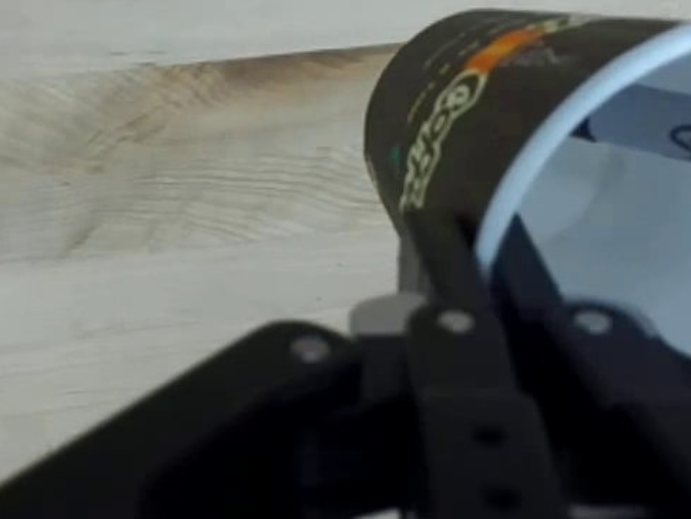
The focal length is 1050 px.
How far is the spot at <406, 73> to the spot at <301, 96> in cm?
15.9 centimetres
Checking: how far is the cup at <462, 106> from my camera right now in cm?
18.1 centimetres
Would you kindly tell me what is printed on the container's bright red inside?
The inside is white or pale, not red.
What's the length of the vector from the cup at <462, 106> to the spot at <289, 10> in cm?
18.8 centimetres
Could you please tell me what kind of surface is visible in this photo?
It is a pale surface with a wood-grain pattern.
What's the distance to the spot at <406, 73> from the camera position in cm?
22.4 centimetres
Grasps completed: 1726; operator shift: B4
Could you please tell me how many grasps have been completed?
1726 grasps
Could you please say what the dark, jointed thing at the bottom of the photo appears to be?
It appears to be the gripper that the camera is mounted on.
